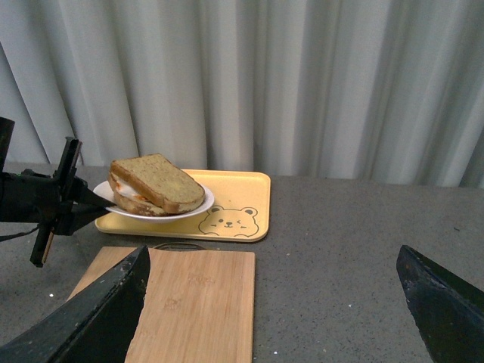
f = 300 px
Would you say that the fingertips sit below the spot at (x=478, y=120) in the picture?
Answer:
Yes.
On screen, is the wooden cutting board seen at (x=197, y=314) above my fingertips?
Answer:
No.
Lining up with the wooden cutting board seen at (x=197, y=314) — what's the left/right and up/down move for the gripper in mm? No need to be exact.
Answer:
It needs 63 mm left and 250 mm down.
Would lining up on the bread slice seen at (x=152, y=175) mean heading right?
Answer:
No.
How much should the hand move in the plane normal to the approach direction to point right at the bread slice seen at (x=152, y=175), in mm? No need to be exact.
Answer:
It's 156 mm left and 162 mm down in the gripper's frame.
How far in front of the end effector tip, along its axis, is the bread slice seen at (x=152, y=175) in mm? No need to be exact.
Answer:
355 mm ahead.
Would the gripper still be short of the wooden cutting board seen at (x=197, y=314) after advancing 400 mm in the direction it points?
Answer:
No.
